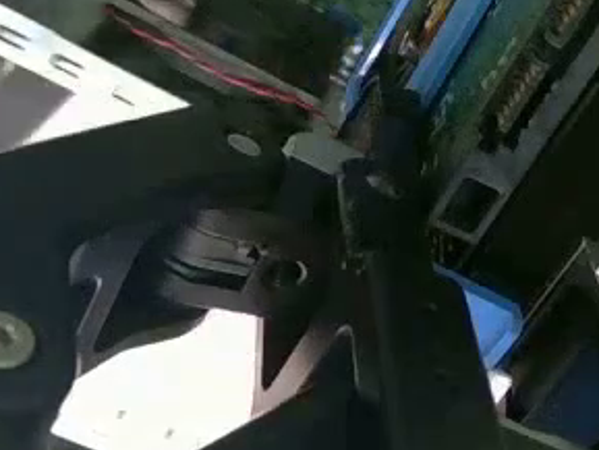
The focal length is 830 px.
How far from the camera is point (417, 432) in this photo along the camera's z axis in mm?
73

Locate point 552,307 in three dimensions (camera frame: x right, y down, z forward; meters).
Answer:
(0.039, 0.013, 0.123)

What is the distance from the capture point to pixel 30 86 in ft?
1.493

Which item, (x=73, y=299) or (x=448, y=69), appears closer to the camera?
(x=73, y=299)

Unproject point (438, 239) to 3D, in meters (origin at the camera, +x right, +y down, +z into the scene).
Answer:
(0.020, 0.002, 0.119)

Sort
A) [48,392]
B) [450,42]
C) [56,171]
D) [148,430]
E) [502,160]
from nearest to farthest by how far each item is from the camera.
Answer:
1. [48,392]
2. [56,171]
3. [502,160]
4. [450,42]
5. [148,430]

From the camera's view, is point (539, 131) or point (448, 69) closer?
point (539, 131)

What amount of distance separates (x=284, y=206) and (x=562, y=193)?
39 millimetres

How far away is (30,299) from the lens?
0.249 ft

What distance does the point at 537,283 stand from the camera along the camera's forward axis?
122 millimetres

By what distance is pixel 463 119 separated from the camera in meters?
0.122

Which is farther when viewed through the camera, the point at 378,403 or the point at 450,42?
the point at 450,42

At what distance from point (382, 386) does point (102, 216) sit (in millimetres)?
34

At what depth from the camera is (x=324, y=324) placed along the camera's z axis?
3.97 inches

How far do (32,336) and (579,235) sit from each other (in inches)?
3.04

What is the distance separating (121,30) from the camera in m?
0.327

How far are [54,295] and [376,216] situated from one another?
0.144ft

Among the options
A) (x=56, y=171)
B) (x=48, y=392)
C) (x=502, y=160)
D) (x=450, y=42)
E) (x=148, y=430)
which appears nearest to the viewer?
(x=48, y=392)

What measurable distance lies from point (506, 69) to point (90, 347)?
6.5 centimetres

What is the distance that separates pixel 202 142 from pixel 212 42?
21.9cm

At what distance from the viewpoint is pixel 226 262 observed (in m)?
0.108

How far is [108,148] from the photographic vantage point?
3.91 inches

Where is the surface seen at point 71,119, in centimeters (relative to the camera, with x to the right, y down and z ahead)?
(-11.9, -5.6, 45.3)
